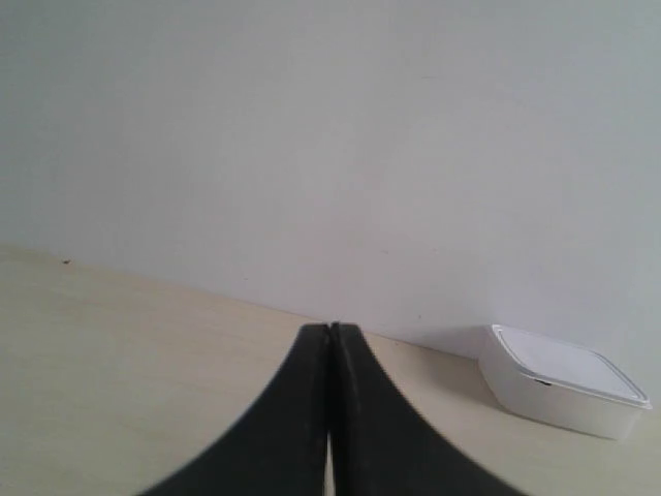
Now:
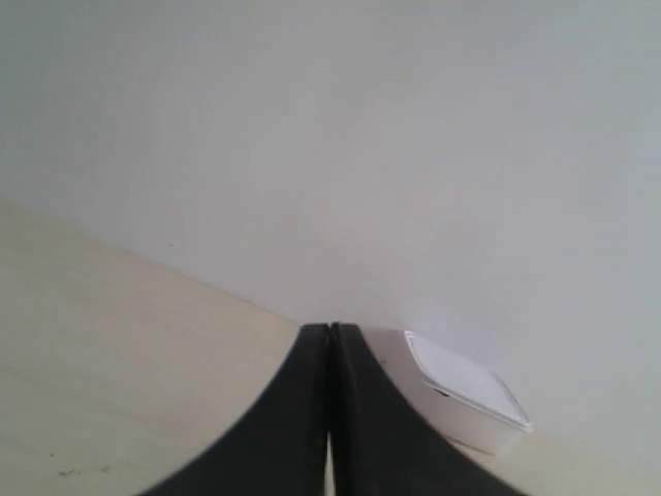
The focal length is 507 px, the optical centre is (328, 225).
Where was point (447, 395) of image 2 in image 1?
[549, 383]
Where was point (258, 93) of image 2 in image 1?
[300, 117]
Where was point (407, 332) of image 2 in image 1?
[495, 326]
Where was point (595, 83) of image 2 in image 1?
[646, 30]
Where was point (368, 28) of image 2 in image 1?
[394, 30]
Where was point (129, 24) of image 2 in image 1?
[172, 80]
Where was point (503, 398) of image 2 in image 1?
[613, 378]
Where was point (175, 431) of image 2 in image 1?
hidden
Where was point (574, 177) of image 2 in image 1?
[644, 132]
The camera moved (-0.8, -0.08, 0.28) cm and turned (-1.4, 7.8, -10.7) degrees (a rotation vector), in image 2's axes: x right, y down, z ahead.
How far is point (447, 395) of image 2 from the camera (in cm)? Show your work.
Match in image 1: (549, 383)
Lens distortion: small
Corrected for the turn = (549, 383) rotated by (1.4, -7.8, 10.7) degrees = (440, 393)
Shift in x = 440 - 447 = -7 px, too small to triangulate
Depth ≈ 63.3 cm
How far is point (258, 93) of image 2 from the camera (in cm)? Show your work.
Match in image 1: (300, 117)
Lens distortion: small
Corrected for the turn = (300, 117) rotated by (1.4, -7.8, 10.7) degrees = (252, 92)
Shift in x = 252 - 258 = -6 px, too small to triangulate
Depth ≈ 60.3 cm
